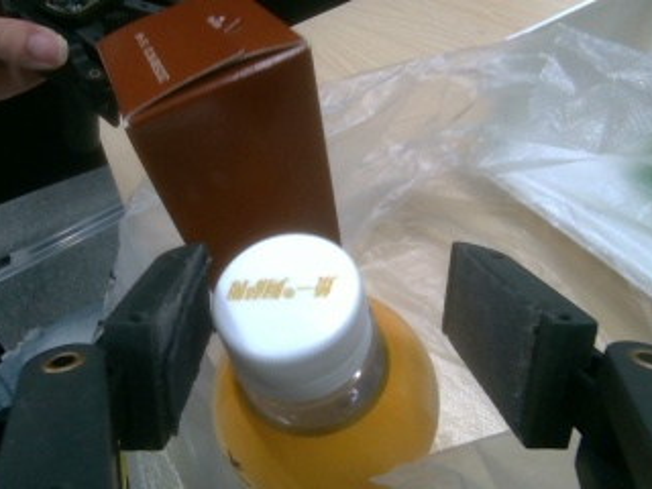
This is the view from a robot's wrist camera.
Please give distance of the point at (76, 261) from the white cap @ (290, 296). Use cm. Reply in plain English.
The point at (76, 261) and the white cap @ (290, 296) sit about 137.7 cm from each other.
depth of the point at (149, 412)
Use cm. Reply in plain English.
The distance between the lens and the point at (149, 412) is 6.8 cm.
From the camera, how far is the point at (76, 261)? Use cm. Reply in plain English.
From the lens, the point at (76, 261) is about 124.9 cm away.
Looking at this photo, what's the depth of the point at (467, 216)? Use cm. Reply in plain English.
From the viewpoint of this photo, the point at (467, 216) is 30.2 cm away.
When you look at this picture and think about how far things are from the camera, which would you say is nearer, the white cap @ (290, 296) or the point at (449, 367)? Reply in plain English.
Depth-wise, of the white cap @ (290, 296) and the point at (449, 367), the nearer is the white cap @ (290, 296).
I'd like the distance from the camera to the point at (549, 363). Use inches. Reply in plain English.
The distance from the camera to the point at (549, 363) is 2.9 in.
